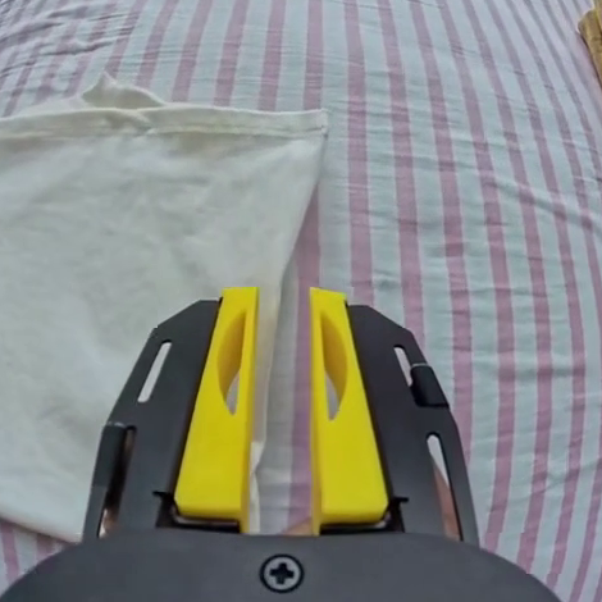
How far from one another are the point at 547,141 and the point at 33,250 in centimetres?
43.6

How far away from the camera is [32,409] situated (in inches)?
7.43

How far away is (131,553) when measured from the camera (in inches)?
1.74

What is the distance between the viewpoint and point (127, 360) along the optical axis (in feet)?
0.651

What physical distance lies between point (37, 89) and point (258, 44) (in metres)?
0.210

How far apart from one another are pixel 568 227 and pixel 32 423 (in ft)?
1.409

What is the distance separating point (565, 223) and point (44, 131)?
1.413 feet

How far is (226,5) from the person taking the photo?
26.5cm

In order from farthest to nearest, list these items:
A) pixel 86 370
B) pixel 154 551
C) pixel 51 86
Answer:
1. pixel 51 86
2. pixel 86 370
3. pixel 154 551

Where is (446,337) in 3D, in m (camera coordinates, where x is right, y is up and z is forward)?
(0.098, -0.024, 0.230)

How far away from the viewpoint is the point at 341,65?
0.859 ft

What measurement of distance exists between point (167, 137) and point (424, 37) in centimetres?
26.2

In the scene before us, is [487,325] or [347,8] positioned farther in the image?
[347,8]

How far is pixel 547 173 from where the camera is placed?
260 mm

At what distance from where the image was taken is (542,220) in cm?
25.0

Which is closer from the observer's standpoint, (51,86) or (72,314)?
(72,314)

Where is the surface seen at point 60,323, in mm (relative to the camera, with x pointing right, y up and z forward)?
(-156, -15, 201)

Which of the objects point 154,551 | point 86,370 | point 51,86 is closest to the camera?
point 154,551

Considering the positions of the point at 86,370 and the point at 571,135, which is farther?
the point at 571,135

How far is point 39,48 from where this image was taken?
9.82 inches

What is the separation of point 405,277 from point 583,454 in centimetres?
20.6

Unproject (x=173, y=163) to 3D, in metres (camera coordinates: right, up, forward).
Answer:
(-0.085, 0.092, 0.220)

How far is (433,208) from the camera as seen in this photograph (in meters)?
0.247
